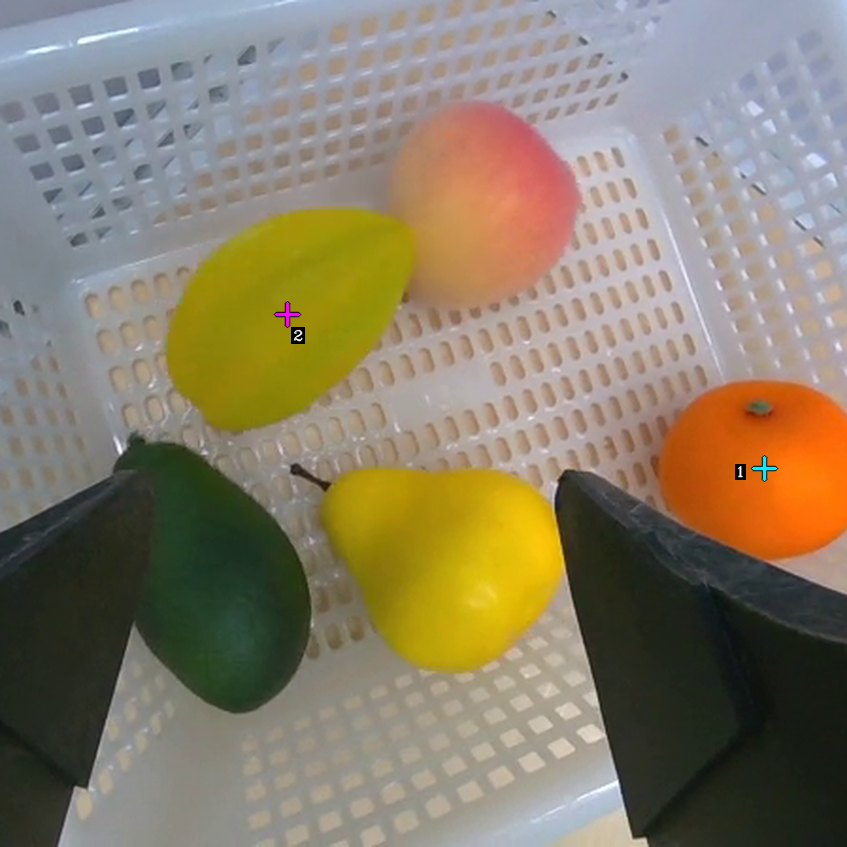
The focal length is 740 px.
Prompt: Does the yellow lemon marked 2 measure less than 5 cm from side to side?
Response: No.

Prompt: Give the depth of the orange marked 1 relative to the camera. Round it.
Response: Approx. 26 cm.

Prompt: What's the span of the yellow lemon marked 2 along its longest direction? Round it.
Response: Approx. 10 cm.

